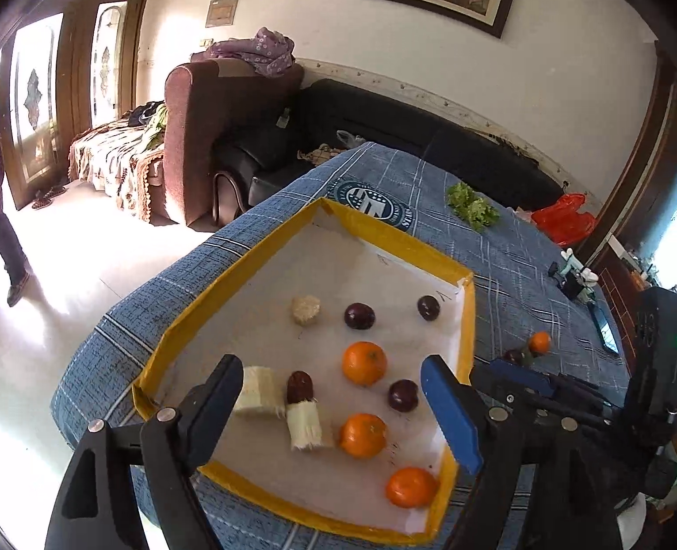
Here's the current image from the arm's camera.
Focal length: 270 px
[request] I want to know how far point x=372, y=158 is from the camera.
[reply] roughly 0.613 meters
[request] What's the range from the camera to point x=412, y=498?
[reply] roughly 0.133 meters
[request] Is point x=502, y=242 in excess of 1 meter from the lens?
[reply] no
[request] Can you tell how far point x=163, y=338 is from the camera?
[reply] roughly 0.156 meters
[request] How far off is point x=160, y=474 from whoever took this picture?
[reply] roughly 0.043 meters
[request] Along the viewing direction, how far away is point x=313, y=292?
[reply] roughly 0.278 meters
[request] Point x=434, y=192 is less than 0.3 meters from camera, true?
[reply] no
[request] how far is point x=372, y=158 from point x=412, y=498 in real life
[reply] roughly 0.647 meters
